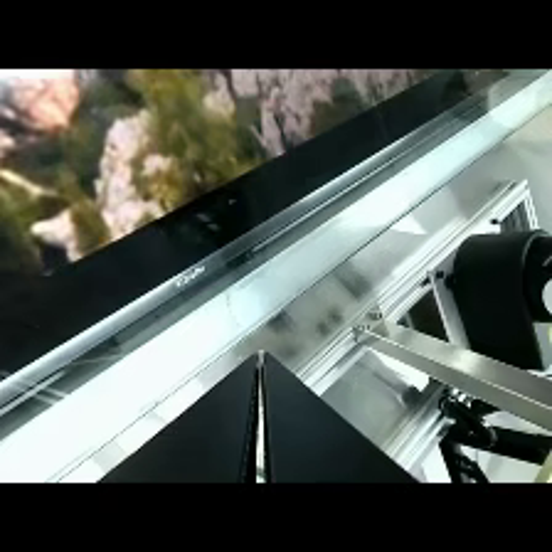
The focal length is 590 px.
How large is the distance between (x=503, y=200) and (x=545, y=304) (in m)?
0.189

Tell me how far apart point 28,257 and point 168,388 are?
0.128 meters

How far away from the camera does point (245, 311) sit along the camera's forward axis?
453 mm

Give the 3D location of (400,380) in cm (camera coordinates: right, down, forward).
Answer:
(13.8, 9.2, 56.9)

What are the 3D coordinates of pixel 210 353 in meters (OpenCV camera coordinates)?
(-0.034, 0.050, 0.431)

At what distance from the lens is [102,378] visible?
37.6 centimetres

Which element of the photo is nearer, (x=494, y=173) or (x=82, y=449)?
(x=82, y=449)

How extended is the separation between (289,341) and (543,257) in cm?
25.8

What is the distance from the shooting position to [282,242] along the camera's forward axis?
483 millimetres

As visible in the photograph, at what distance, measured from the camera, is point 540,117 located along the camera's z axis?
0.800 metres

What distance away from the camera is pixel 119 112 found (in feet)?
1.276

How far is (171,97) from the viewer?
1.363ft

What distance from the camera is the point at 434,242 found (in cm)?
62.0

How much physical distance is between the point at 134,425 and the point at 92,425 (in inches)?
1.17

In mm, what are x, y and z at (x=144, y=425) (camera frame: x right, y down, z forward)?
(-75, 93, 394)

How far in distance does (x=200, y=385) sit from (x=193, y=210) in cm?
12.7

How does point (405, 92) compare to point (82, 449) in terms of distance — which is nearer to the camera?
point (82, 449)

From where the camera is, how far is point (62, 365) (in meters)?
0.363

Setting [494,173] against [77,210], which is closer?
[77,210]

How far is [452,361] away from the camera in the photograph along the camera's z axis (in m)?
0.422

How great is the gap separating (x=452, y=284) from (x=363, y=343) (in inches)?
6.05
